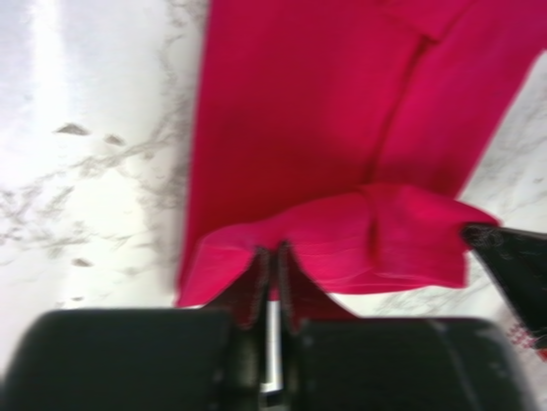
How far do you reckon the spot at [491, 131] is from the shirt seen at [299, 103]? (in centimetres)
Around 16.5cm.

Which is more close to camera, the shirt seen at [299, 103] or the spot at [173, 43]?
The spot at [173, 43].

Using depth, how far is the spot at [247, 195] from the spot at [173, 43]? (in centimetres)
Around 9.9cm.

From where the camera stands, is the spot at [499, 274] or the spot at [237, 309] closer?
The spot at [237, 309].

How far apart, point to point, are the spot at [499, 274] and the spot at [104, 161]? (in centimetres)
Around 26.5cm.

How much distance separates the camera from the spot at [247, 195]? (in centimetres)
Around 22.4cm.

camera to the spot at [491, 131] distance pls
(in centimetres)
Around 25.9cm.

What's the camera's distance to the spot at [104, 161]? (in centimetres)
Around 18.6cm.

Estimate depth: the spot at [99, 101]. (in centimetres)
Around 16.8cm.

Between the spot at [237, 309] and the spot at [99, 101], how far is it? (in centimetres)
Around 14.5cm.

